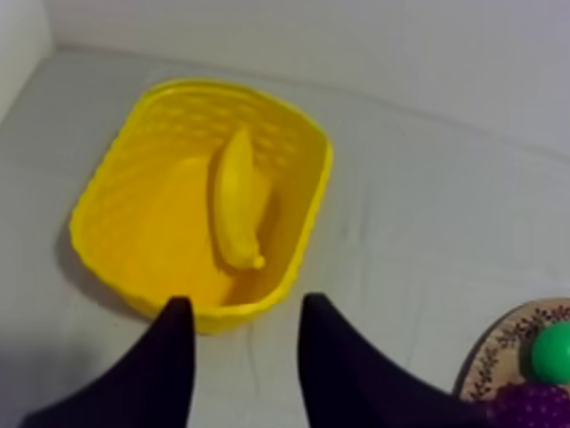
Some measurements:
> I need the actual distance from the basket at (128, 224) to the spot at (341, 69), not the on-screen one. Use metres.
0.338 m
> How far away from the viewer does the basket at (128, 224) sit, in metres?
0.486 m
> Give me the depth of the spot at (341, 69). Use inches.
24.7 in
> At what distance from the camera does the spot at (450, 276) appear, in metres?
0.546 m
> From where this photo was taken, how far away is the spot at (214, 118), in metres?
0.518 m
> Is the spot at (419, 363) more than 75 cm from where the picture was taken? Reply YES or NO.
NO
